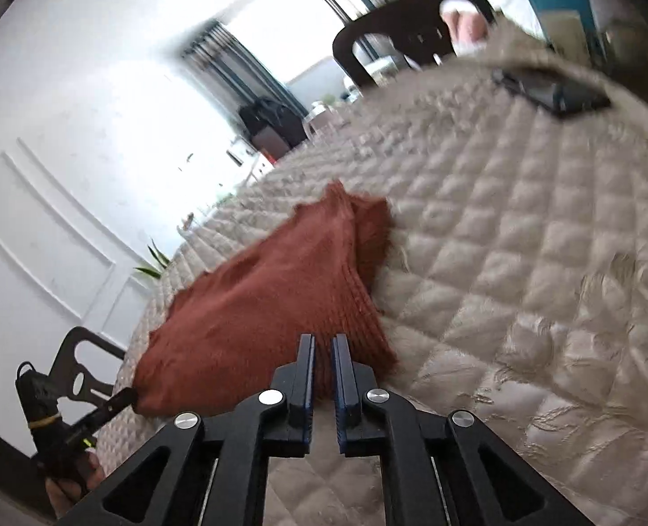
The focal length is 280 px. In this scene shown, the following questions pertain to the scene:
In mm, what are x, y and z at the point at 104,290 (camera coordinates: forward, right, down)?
(1313, -1372, 158)

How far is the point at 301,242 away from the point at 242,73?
14.678ft

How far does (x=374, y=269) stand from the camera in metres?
0.176

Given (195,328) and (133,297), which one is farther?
(133,297)

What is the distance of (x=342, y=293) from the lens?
147 millimetres

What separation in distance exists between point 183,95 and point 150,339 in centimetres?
375.9

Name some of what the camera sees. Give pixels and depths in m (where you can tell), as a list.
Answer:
- dark phone (549,89)
- garment (256,323): 0.185 m

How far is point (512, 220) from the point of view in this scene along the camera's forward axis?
0.432ft

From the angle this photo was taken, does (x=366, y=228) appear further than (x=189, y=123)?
No

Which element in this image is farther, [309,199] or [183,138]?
[183,138]

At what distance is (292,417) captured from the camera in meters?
0.071

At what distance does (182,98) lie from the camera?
2.747 m

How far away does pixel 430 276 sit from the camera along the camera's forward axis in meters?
0.149

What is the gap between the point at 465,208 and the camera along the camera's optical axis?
162 mm

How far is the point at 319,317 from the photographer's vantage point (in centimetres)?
15.1

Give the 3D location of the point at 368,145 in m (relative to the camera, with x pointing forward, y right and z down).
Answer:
(0.323, 0.056, -0.148)

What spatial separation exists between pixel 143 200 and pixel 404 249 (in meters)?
2.295

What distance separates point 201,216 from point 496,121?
7.267 feet
